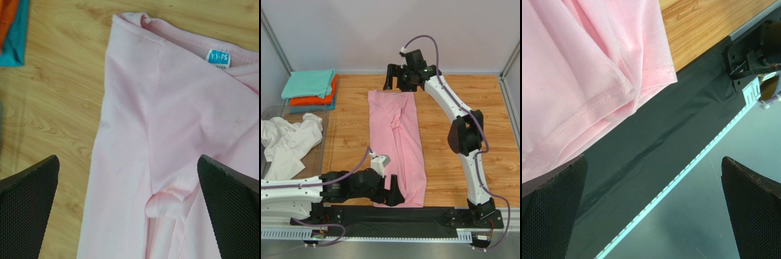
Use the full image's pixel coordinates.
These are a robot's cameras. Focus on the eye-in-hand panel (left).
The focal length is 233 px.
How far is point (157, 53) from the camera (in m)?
0.269
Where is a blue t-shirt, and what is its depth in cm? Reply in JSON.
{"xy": [11, 51], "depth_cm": 37.5}
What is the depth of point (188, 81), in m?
0.262
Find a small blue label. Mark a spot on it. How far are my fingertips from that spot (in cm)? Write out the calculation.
Where the fingertips would meet: pixel (129, 155), depth ≈ 14.9 cm
Small blue label: pixel (217, 57), depth ≈ 24.8 cm
Forward = object depth - fingertip depth = 24.8 - 14.9 = 9.9 cm
Right of the fingertips ≈ 9.4 cm
Down from the fingertips ≈ -9.4 cm
Straight-line distance = sqrt(forward^2 + right^2 + down^2) = sqrt(9.9^2 + 9.4^2 + (-9.4)^2) = 16.6 cm
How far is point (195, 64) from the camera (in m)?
0.253
